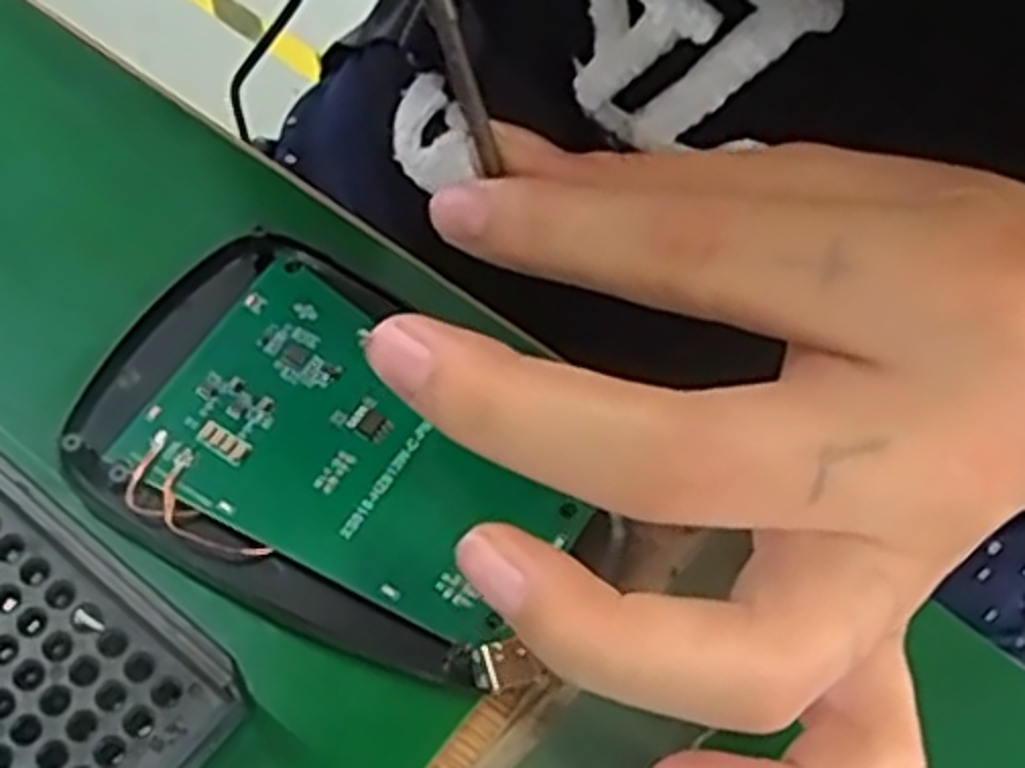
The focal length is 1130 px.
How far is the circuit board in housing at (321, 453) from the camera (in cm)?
20.1
